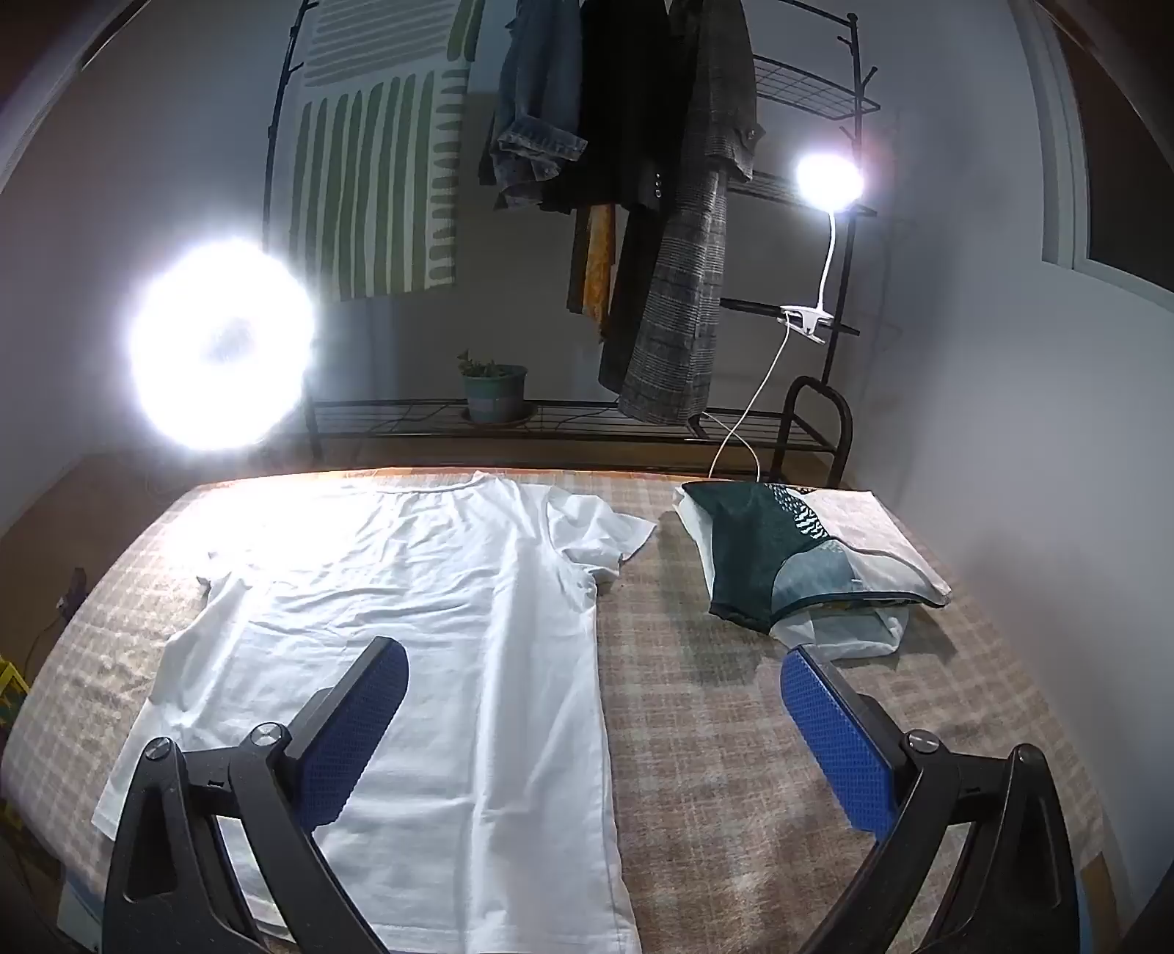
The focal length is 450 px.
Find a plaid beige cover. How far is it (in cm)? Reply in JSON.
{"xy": [739, 849], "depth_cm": 20.3}
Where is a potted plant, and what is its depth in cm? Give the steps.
Position in the image: (495, 385)
Edge pixels: (464, 387), (523, 386)
Size in pixels = sqrt((523 - 464)^2 + (387 - 386)^2) = 59 px
Physical size ≈ 13.6 cm
Distance = focal length * physical size / size in pixels = 450 * 13.6 / 59 = 103.7 cm
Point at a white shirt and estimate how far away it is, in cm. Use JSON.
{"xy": [475, 833], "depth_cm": 21.3}
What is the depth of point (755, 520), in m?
0.43
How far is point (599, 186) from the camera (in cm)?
68.2
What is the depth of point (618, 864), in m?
0.20
